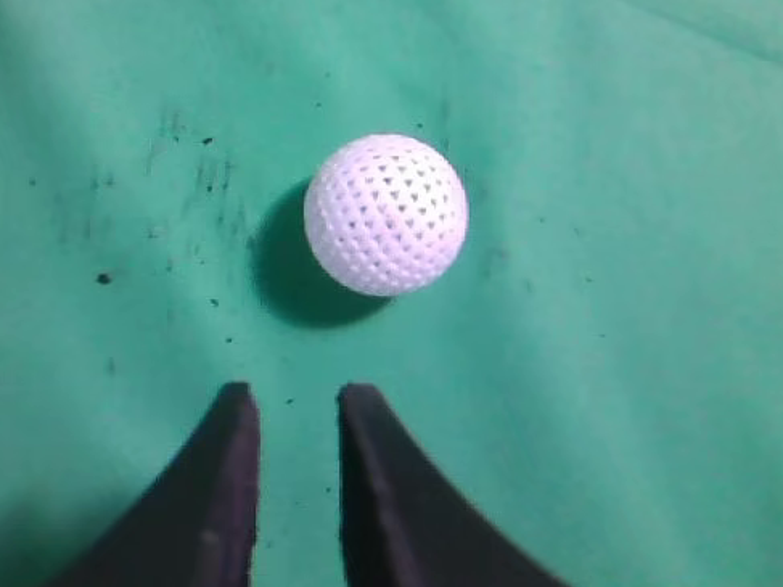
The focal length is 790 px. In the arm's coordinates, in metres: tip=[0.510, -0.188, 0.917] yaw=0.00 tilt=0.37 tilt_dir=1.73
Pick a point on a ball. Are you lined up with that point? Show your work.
Ball: pixel (386, 216)
Where the gripper would land: (307, 282)
Gap right in the picture ≈ 0.019 m
Gap up in the picture ≈ 0.021 m
Picture right, in the arm's axes = (cos(yaw), sin(yaw)) = (cos(0.00), sin(0.00)) = (1.000, 0.000)
Picture up, in the arm's axes = (-sin(yaw), cos(yaw)) = (0.000, 1.000)
Move = gap right × picture right + gap up × picture up = 0.019 × (1.000, 0.000) + 0.021 × (0.000, 1.000) = (0.019, 0.021) m
Target = tip + move = (0.510, -0.188) + (0.019, 0.021) = (0.529, -0.167) m
Distance to move = √(0.019² + 0.021²) = 0.028 m
Lined up (within 0.02 m)? 0.028 ≥ 0.02, so no
